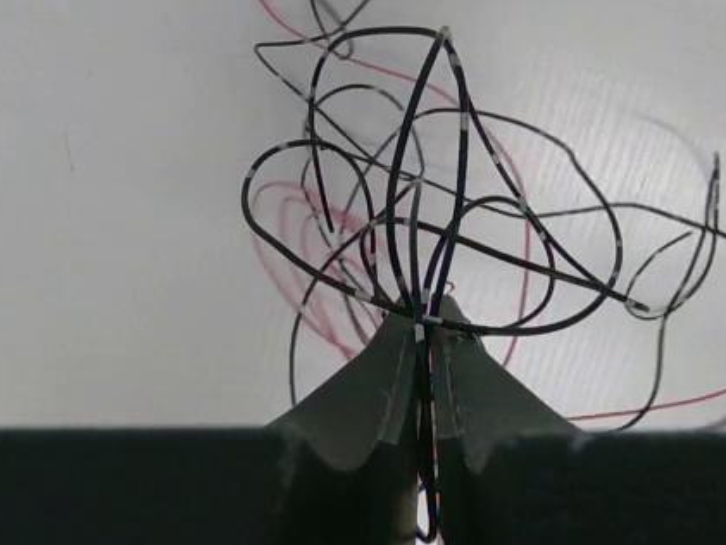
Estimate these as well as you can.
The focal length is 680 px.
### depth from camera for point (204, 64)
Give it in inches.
From the viewpoint of this photo, point (204, 64) is 11.1in away.

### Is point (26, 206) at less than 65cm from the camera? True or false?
true

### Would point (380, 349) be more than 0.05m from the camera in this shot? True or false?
true

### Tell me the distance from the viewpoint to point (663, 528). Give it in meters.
The depth of point (663, 528) is 0.030m.

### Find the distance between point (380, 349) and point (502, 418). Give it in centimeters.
A string stretched from point (380, 349) to point (502, 418) would measure 3.2cm.

